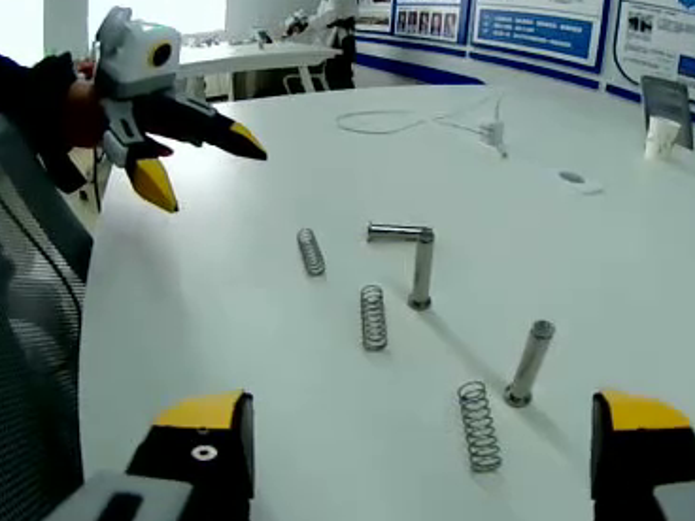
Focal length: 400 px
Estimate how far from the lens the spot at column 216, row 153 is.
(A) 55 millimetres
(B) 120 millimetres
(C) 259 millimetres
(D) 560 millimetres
D
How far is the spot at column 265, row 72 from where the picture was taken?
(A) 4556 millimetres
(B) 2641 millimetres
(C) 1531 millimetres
B
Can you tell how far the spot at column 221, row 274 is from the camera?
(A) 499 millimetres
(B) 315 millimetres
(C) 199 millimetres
B
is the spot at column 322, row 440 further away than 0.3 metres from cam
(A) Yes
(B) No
B
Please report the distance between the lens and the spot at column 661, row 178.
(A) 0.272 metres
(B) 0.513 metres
B
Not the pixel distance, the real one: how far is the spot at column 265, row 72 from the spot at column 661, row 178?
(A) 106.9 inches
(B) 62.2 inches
A
